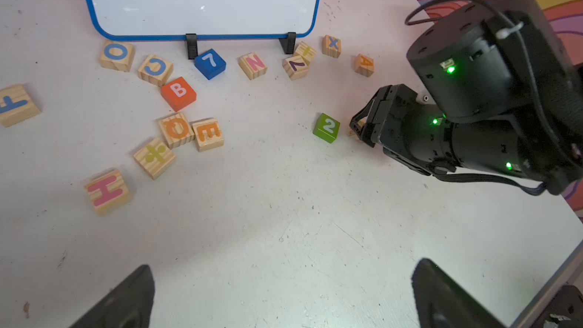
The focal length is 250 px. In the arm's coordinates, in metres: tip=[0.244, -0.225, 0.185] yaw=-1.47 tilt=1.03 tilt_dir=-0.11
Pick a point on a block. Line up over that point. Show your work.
Block: at (12, 107)
Going straight down, the gripper lands at: (212, 288)
Error right in the image ≈ -0.205 m
Error up in the image ≈ 0.137 m
Image right, in the arm's axes = (cos(yaw), sin(yaw)) = (cos(-1.47), sin(-1.47)) = (0.101, -0.995)
Image up, in the arm's axes = (-sin(yaw), cos(yaw)) = (0.995, 0.101)
Move = error right * image right + error up * image up = -0.205 * (0.101, -0.995) + 0.137 * (0.995, 0.101) = (0.116, 0.218) m
Goal = tip + move = (0.244, -0.225) + (0.116, 0.218) = (0.360, -0.007) m
Length of the move = sqrt(0.116^2 + 0.218^2) = 0.247 m
Lined up already (within 0.02 m)? 0.247 >= 0.02, so no
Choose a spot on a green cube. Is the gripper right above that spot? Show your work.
Green cube: at (325, 131)
Going straight down, the gripper lands at: (212, 288)
Error right in the image ≈ 0.127 m
Error up in the image ≈ 0.175 m
Image right, in the arm's axes = (cos(yaw), sin(yaw)) = (cos(-1.47), sin(-1.47)) = (0.101, -0.995)
Image up, in the arm's axes = (-sin(yaw), cos(yaw)) = (0.995, 0.101)
Move = error right * image right + error up * image up = 0.127 * (0.101, -0.995) + 0.175 * (0.995, 0.101) = (0.187, -0.109) m
Goal = tip + move = (0.244, -0.225) + (0.187, -0.109) = (0.431, -0.334) m
Length of the move = sqrt(0.187^2 + (-0.109)^2) = 0.216 m
Lined up (within 0.02 m)? 0.216 >= 0.02, so no
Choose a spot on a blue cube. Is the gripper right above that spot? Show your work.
Blue cube: at (209, 62)
Going straight down, the gripper lands at: (212, 288)
Error right in the image ≈ -0.037 m
Error up in the image ≈ 0.242 m
Image right, in the arm's axes = (cos(yaw), sin(yaw)) = (cos(-1.47), sin(-1.47)) = (0.101, -0.995)
Image up, in the arm's axes = (-sin(yaw), cos(yaw)) = (0.995, 0.101)
Move = error right * image right + error up * image up = -0.037 * (0.101, -0.995) + 0.242 * (0.995, 0.101) = (0.237, 0.061) m
Goal = tip + move = (0.244, -0.225) + (0.237, 0.061) = (0.481, -0.164) m
Length of the move = sqrt(0.237^2 + 0.061^2) = 0.245 m
Lined up (within 0.02 m)? 0.245 >= 0.02, so no
